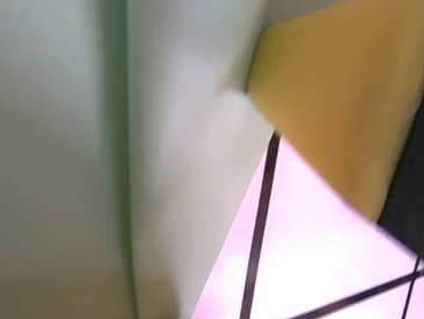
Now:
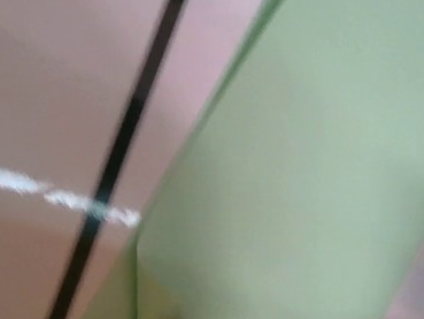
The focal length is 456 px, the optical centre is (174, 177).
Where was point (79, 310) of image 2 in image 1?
moved
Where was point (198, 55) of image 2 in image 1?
out of view
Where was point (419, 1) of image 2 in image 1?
out of view
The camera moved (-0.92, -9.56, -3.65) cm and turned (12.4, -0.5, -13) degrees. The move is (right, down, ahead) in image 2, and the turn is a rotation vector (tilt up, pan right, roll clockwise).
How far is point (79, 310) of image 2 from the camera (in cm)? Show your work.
In image 1: it moved, so can't triangulate
Depth ≈ 8.1 cm
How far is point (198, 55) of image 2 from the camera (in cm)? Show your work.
In image 1: out of view, so can't triangulate
Depth ≈ 8.4 cm
